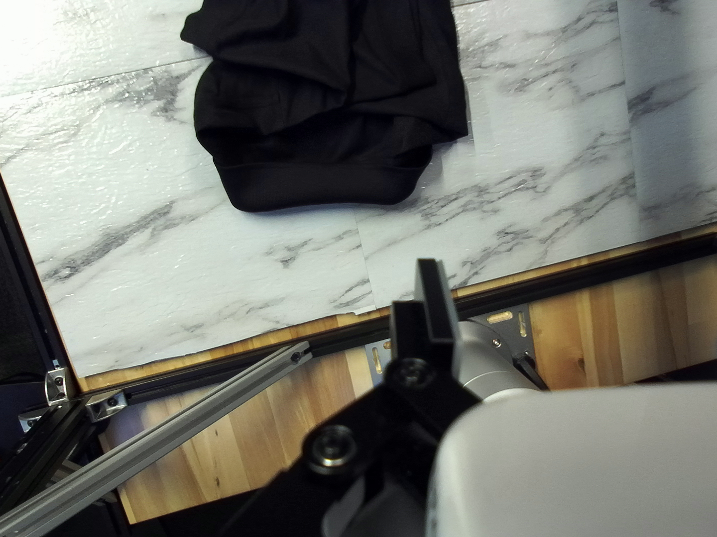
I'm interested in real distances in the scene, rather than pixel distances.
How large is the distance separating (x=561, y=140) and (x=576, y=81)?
0.061 metres

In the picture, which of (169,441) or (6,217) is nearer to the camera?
(169,441)

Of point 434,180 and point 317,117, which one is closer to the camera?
point 317,117

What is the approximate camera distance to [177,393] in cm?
53.7

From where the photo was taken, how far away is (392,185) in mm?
500

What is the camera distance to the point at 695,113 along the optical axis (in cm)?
56.1

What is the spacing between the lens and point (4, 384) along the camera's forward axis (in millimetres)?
706

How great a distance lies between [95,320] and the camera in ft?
1.701

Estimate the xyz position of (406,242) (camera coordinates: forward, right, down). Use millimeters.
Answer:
(545, 50, -27)

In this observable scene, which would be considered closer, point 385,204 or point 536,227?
point 385,204

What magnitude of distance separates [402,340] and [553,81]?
1.640ft

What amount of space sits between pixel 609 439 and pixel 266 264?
47.9 cm

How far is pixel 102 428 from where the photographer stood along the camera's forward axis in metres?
0.532

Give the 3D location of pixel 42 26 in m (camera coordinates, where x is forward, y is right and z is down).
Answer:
(0.464, -0.275, -0.211)

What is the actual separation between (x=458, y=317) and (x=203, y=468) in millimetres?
320

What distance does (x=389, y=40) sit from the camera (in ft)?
1.602

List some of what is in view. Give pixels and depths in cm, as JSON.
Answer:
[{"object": "wooden strip", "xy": [592, 344], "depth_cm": 60.2}]

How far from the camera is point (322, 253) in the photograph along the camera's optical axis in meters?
0.535
